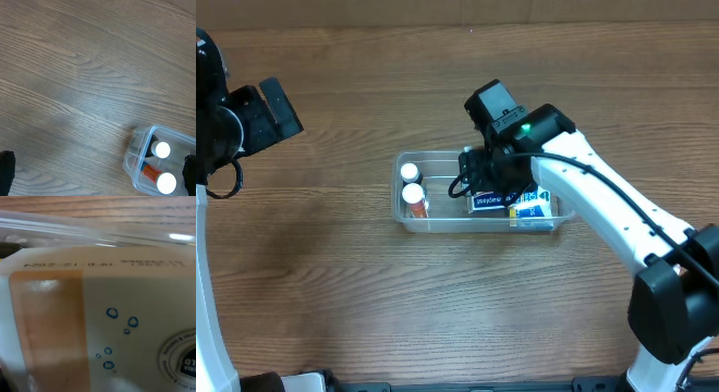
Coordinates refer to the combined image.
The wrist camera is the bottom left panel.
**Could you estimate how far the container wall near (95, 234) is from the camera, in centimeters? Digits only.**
19.1

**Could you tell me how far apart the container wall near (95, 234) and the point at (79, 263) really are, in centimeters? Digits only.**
14.6

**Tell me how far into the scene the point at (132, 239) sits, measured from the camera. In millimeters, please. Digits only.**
184

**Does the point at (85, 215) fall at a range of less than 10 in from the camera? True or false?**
True.

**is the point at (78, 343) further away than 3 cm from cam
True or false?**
True.

